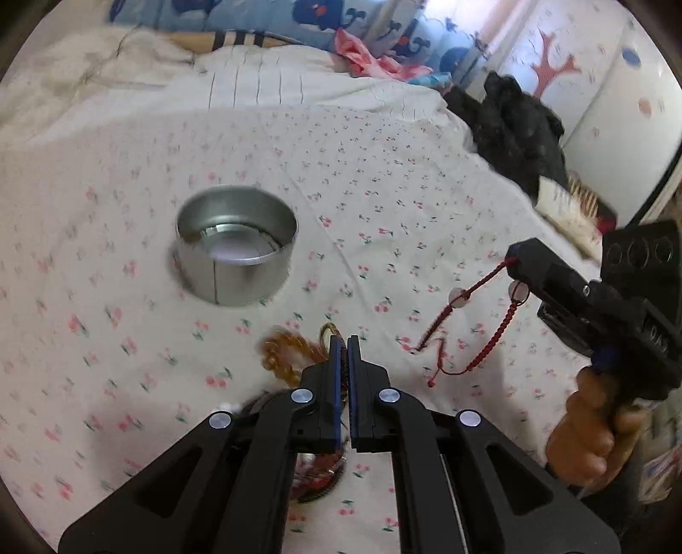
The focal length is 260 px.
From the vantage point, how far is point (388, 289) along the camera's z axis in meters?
0.255

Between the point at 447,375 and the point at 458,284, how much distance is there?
0.423 ft

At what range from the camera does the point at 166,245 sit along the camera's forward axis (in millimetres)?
199

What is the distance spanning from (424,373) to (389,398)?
0.146 metres

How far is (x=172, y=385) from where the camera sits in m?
0.142

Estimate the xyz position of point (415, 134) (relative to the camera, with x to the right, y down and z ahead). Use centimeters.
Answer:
(19.5, -36.7, 57.9)

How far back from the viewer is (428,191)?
392 millimetres

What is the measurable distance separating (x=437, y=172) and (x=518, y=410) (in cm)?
41.9

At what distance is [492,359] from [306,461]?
20.3 centimetres

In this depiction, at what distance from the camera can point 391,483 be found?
0.456 ft

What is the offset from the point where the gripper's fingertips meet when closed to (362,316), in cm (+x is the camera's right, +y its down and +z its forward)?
(2.1, -0.1, 9.9)

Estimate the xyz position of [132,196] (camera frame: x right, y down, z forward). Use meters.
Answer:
(-0.225, -0.089, 0.211)

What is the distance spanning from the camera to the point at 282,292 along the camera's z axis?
0.714 ft

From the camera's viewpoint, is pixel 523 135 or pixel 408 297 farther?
pixel 523 135

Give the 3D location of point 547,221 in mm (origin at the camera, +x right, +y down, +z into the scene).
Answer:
(629, -171, 596)

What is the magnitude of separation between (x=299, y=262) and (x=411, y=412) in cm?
19.2

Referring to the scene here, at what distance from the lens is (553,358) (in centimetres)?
25.0

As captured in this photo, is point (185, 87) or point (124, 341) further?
point (185, 87)

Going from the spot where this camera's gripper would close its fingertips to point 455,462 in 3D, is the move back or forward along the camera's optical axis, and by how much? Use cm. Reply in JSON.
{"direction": "back", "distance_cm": 7.6}

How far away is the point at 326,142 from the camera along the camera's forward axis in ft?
1.315

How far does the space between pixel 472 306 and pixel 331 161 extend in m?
0.279

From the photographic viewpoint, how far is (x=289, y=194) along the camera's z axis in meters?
0.292

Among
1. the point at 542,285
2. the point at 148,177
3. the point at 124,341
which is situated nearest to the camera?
the point at 542,285

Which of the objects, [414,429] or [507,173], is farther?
[507,173]

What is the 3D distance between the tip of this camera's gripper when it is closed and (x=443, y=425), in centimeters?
7.2

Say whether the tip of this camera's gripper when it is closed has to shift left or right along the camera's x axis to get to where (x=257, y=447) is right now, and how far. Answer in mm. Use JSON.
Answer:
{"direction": "left", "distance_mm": 20}

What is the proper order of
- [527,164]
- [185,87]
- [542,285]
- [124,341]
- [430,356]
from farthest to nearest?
[527,164], [185,87], [430,356], [124,341], [542,285]
